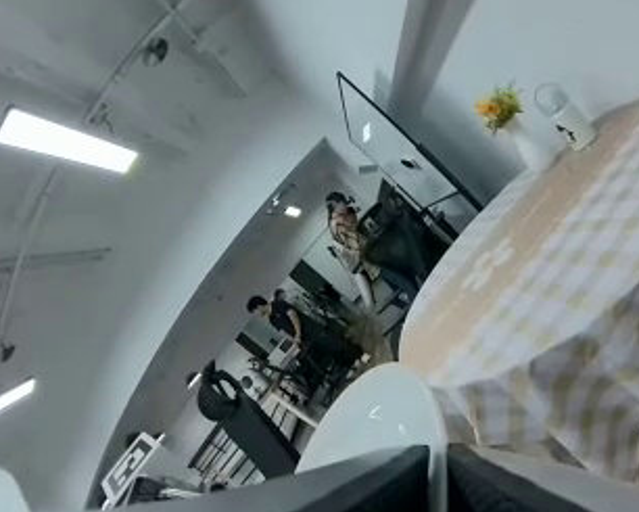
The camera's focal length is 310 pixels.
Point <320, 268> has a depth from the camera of 14.9 feet.
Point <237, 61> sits 10.0 feet from the camera.
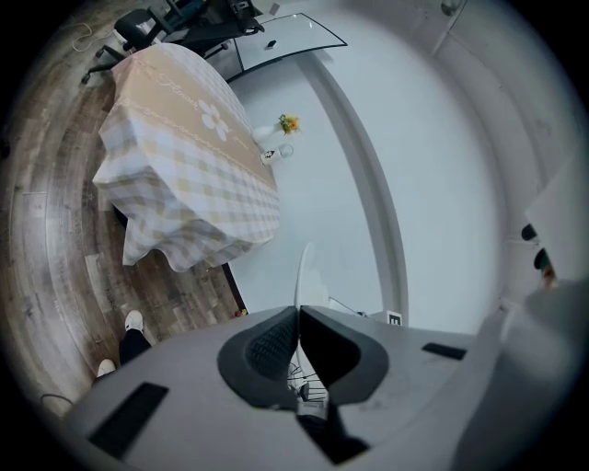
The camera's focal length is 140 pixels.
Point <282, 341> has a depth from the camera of 0.3 feet.
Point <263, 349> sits 0.2 feet from the camera.
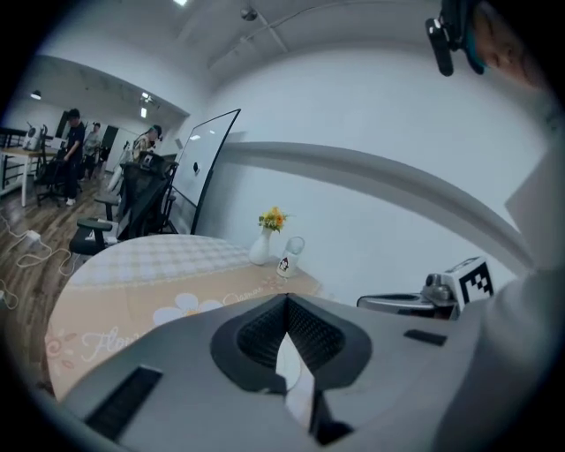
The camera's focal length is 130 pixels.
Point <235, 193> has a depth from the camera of 4.0 feet.
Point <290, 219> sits 2.9 feet from the camera.
